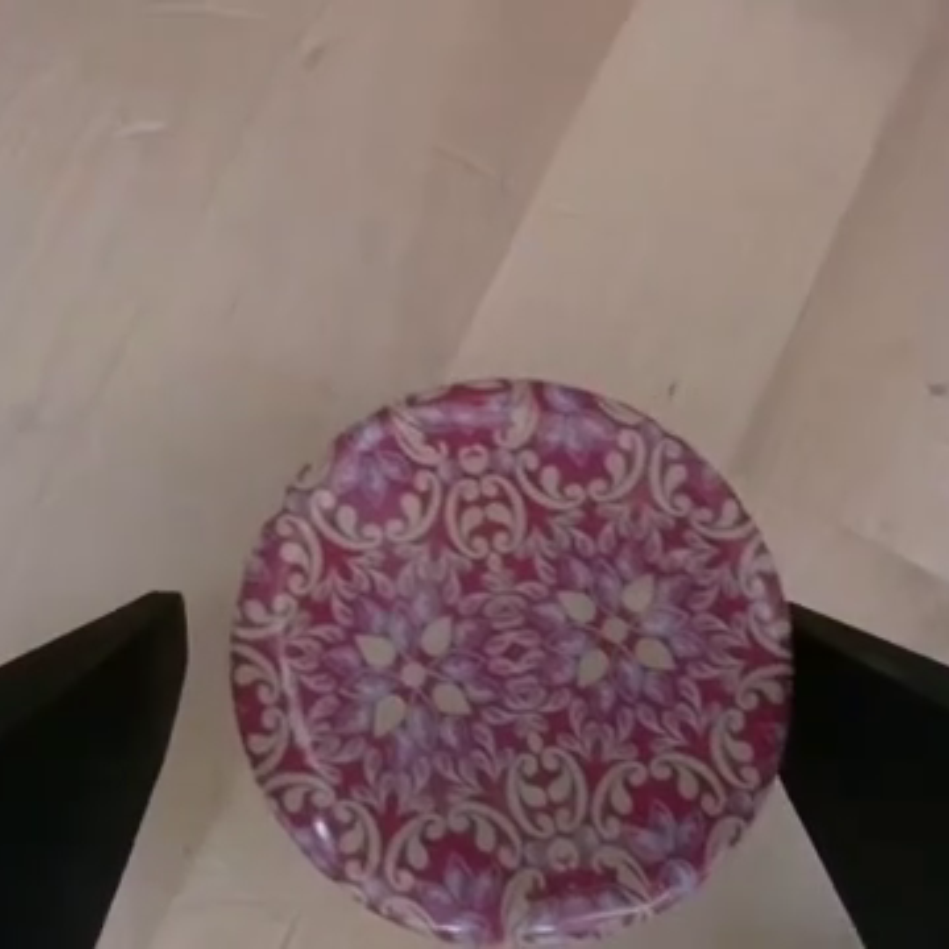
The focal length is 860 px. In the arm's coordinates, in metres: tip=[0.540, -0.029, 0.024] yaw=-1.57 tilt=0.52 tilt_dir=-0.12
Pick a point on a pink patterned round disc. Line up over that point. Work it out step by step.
Pink patterned round disc: pixel (512, 628)
Going straight down, the gripper lands at: (461, 632)
Gap right in the image: about 0.001 m
Gap up in the image: about 0.001 m
Image right, in the arm's axes = (cos(yaw), sin(yaw)) = (cos(-1.57), sin(-1.57)) = (0.001, -1.000)
Image up, in the arm's axes = (-sin(yaw), cos(yaw)) = (1.000, 0.001)
Move = gap right * image right + gap up * image up = 0.001 * (0.001, -1.000) + 0.001 * (1.000, 0.001) = (0.001, -0.001) m
New position = tip + move = (0.540, -0.029) + (0.001, -0.001) = (0.541, -0.030) m
Distance to move = sqrt(0.001^2 + (-0.001)^2) = 0.001 m
Lined up before the move (within 0.02 m)? 0.001 < 0.02, so yes
